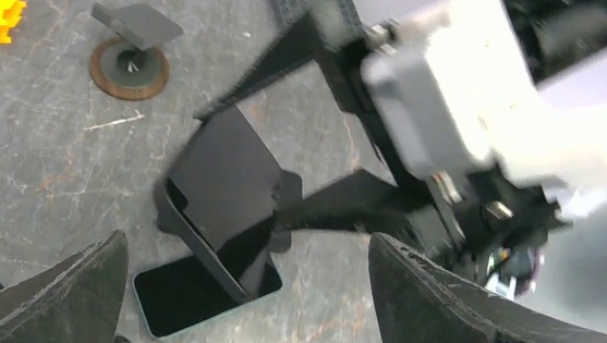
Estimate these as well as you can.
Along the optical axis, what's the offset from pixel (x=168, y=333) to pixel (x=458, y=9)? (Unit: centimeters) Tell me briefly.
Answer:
Something like -28.2 cm.
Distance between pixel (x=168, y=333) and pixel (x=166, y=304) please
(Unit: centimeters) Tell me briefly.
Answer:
roughly 2.8 cm
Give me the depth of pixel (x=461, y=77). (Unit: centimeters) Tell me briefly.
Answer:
Depth: 13.6 cm.
